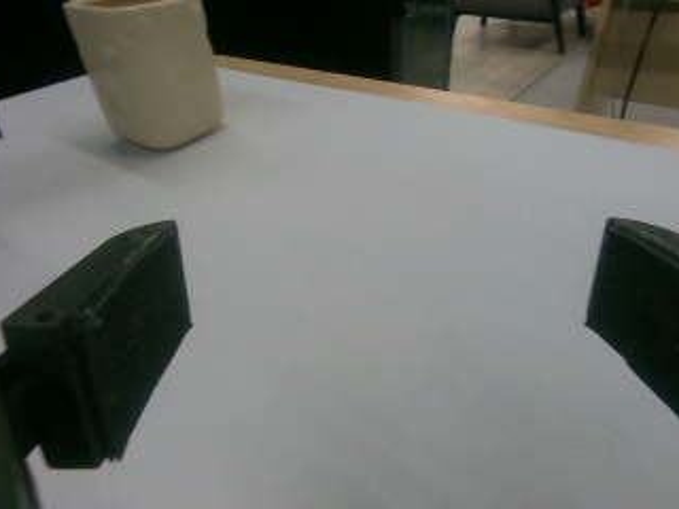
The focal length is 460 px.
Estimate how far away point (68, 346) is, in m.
0.061
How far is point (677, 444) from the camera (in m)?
0.163
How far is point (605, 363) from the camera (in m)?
0.194
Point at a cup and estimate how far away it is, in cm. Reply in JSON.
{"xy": [145, 49], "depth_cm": 33.1}
